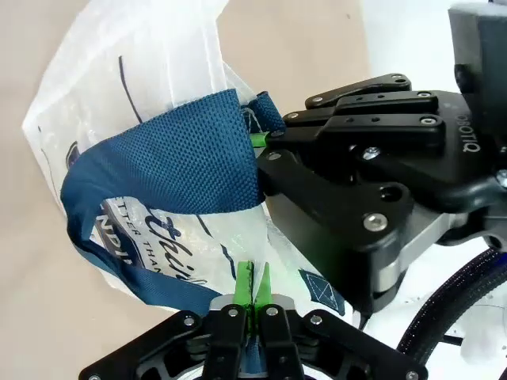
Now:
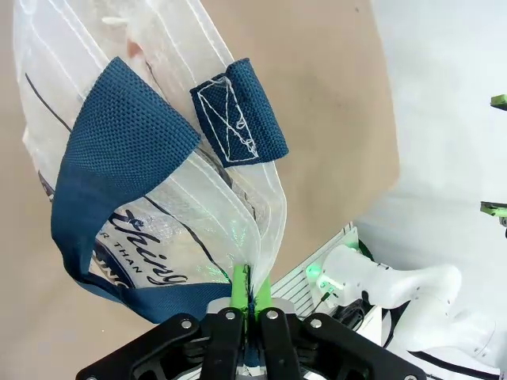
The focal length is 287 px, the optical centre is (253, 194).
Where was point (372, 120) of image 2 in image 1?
hidden
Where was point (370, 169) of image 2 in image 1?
hidden
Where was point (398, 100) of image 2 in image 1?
hidden
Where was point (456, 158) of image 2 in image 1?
hidden
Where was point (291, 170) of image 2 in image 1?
hidden
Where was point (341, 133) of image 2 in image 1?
hidden
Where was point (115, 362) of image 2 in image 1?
on the gripper
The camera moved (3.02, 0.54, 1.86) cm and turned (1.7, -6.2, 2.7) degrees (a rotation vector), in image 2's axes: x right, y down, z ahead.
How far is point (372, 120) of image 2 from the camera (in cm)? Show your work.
Match in image 1: hidden, so can't triangulate
Depth by eye ≈ 58.2 cm
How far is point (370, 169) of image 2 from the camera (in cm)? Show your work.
Match in image 1: hidden, so can't triangulate
Depth by eye ≈ 61.1 cm
